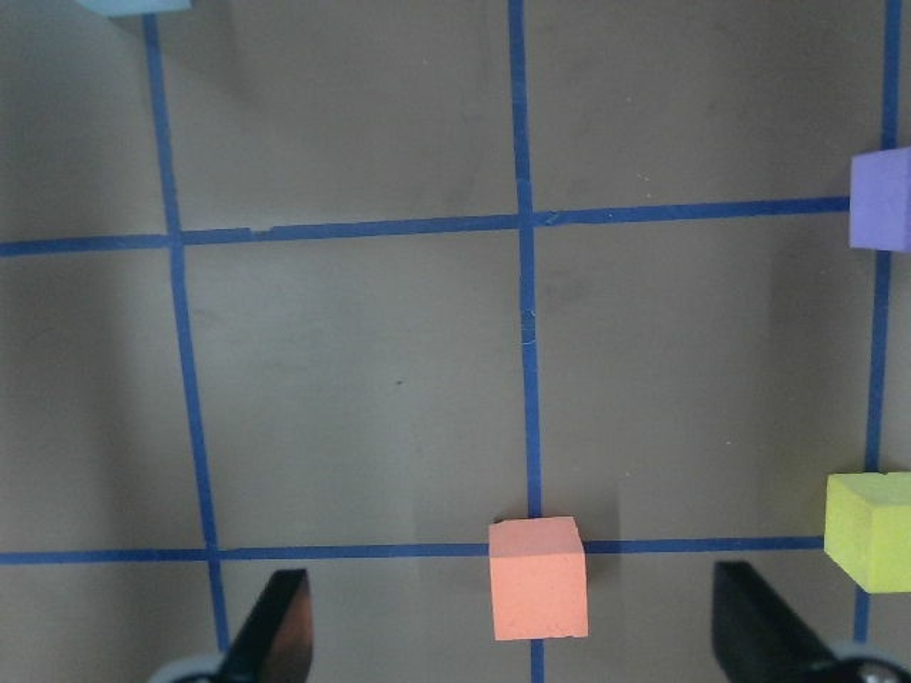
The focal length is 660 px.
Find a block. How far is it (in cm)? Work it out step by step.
Position in the image: (538, 594)
Opposite edges: (535, 519), (541, 637)
Apparent span = sqrt((541 - 535)^2 + (637 - 519)^2) = 118 px
Actual span: about 7.8 cm
Depth = focal length * actual span / apparent span = 660 * 7.8 / 118 = 43.6 cm
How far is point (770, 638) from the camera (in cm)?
11.8
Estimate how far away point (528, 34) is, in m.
0.430
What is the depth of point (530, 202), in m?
0.448
